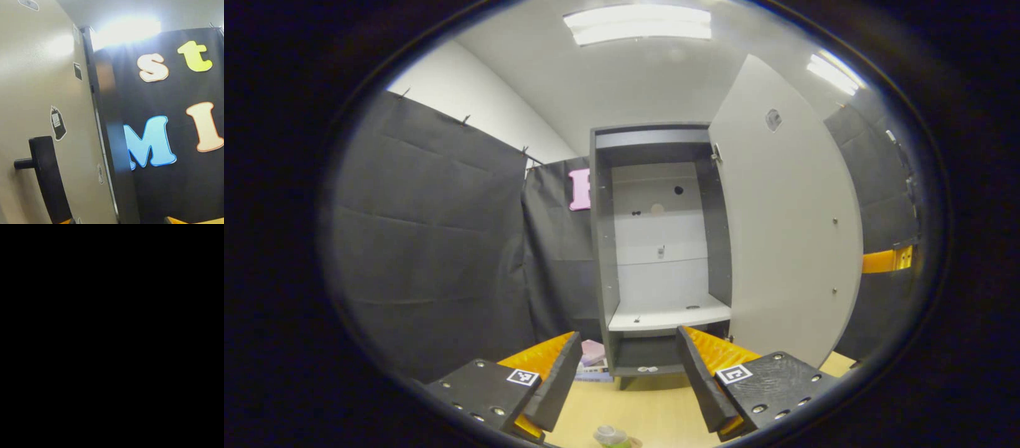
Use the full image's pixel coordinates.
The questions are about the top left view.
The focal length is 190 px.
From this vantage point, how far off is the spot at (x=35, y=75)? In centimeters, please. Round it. 22
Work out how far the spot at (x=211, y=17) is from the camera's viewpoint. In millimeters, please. 1109
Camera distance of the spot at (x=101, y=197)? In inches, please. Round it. 14
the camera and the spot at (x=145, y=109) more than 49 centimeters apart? yes
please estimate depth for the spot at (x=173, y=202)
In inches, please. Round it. 32
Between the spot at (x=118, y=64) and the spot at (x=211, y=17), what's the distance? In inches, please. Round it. 36
